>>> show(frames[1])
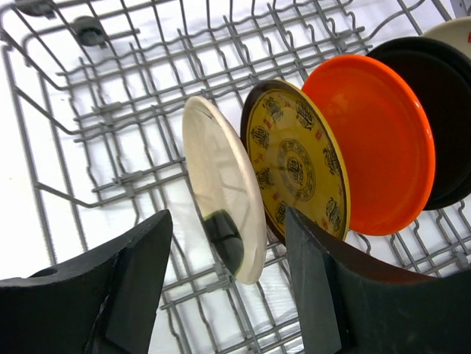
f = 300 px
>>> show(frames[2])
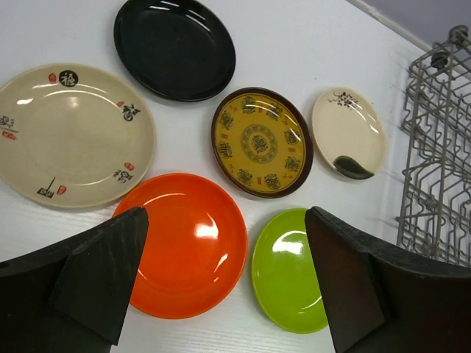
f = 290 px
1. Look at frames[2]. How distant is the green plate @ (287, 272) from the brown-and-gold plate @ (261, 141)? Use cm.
Around 17.0cm
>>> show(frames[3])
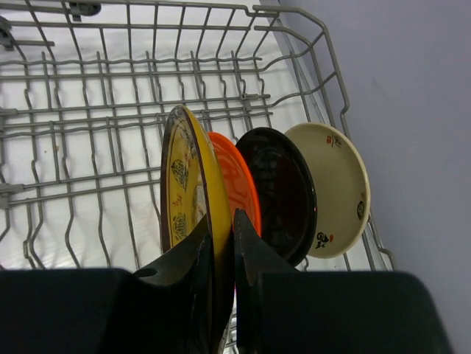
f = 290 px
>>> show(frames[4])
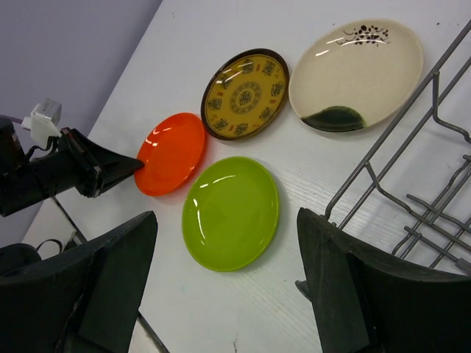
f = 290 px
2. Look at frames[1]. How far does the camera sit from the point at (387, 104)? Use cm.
Around 21.2cm
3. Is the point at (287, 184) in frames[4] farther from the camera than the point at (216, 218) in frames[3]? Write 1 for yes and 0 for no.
1
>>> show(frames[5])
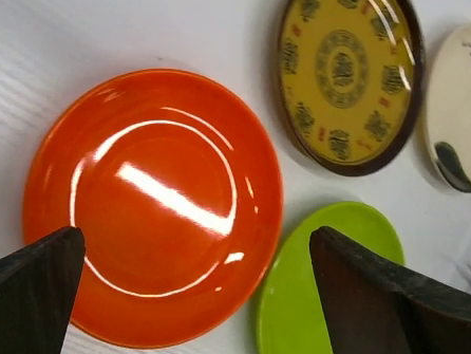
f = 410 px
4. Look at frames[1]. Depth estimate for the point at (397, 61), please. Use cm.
Around 24.0cm
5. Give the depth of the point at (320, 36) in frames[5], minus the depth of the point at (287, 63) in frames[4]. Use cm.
-12.8cm
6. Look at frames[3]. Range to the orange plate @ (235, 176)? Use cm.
Around 24.3cm
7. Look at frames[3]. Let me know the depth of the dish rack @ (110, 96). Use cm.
Around 34.7cm
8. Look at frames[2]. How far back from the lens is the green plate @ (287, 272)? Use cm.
Around 35.7cm
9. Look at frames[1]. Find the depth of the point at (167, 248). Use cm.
Around 13.9cm
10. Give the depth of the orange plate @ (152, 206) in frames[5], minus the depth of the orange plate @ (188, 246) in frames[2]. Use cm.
-9.1cm
